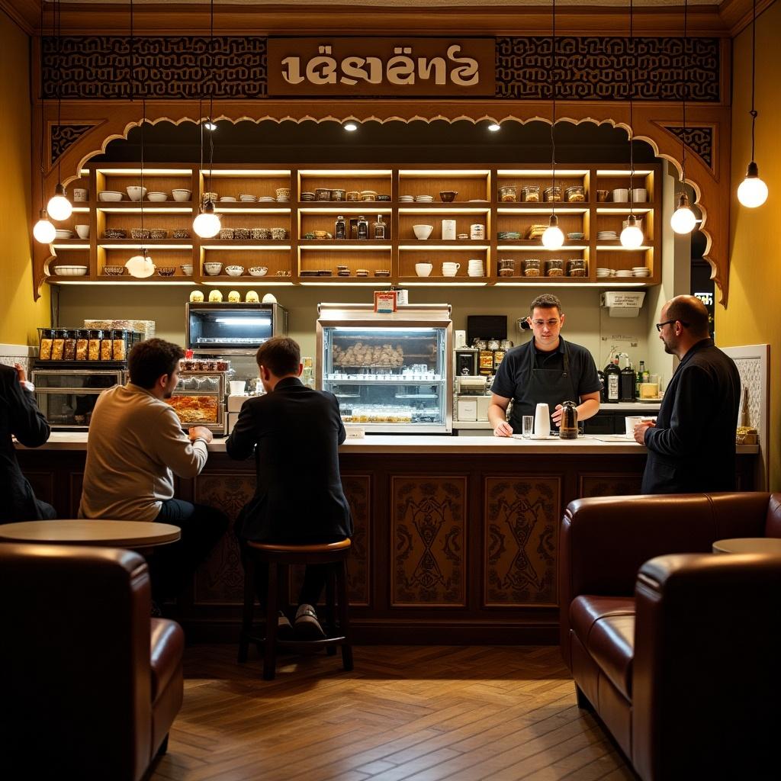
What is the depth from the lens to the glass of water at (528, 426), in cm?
464.5
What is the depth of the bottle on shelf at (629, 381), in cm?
743.8
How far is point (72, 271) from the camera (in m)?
7.238
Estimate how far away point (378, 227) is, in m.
7.359
